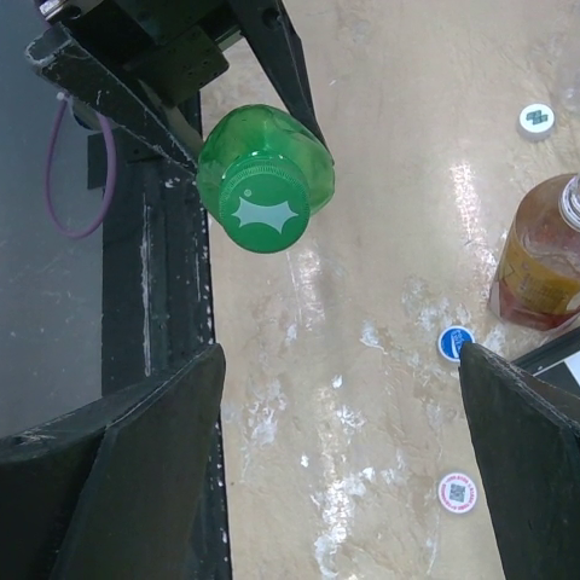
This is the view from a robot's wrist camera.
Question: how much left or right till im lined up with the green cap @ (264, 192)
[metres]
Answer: left 0.024

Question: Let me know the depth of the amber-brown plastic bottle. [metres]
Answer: 0.236

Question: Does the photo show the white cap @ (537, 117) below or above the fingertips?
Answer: above

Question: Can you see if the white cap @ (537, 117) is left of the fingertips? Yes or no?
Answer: no

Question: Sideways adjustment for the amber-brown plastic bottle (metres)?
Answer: right 0.115

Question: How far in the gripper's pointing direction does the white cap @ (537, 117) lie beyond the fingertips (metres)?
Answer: 0.300

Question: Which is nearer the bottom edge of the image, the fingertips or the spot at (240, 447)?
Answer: the spot at (240, 447)

